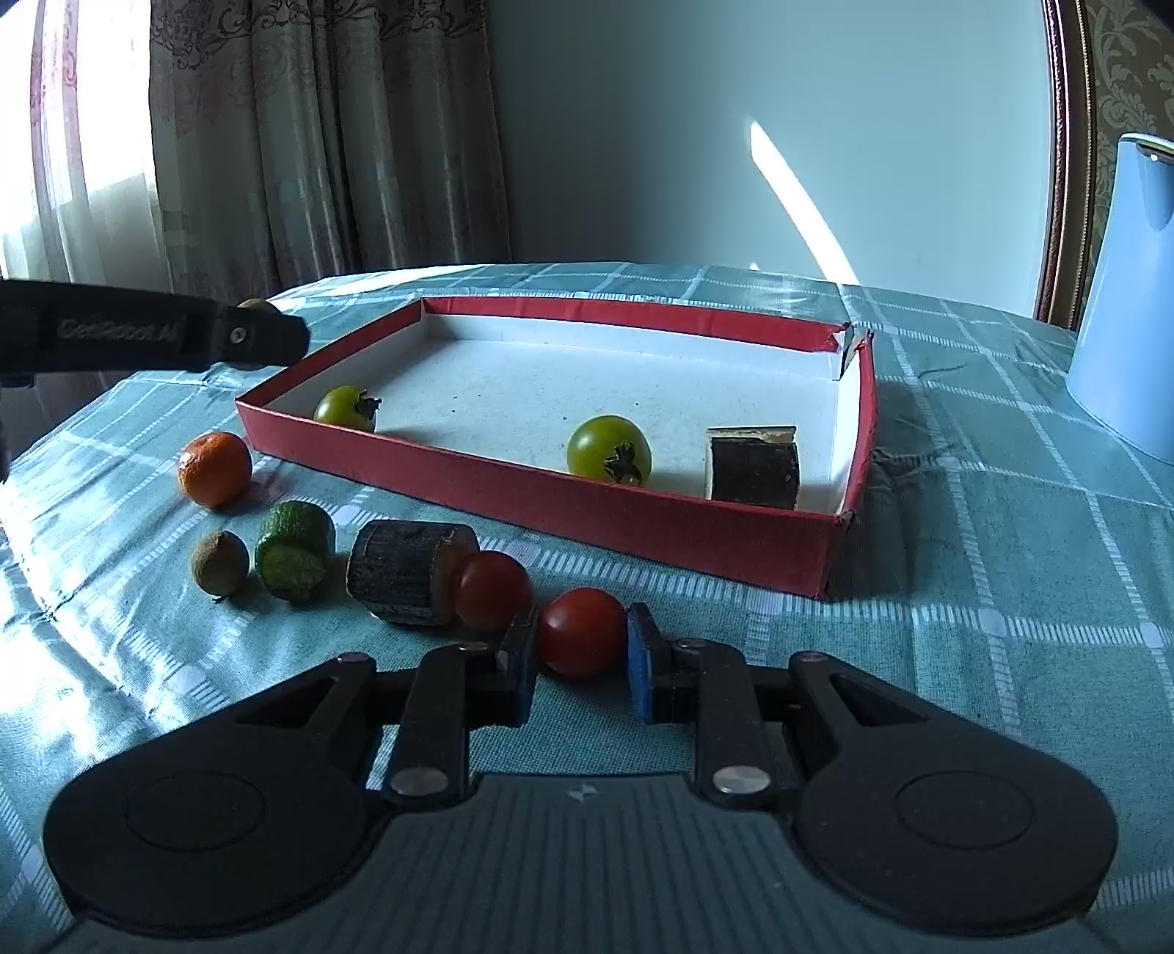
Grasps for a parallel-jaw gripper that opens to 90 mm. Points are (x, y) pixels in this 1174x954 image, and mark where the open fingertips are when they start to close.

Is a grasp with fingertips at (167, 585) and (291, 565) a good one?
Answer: No

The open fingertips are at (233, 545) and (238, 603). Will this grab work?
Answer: Yes

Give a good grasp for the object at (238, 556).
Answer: [[186, 594], [259, 546]]

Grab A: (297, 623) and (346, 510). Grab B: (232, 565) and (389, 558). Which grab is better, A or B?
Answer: A

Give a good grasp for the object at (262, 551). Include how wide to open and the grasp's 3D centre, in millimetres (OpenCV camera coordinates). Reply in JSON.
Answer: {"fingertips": [[270, 606], [340, 525]], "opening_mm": 49, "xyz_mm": [-106, 29, 194]}

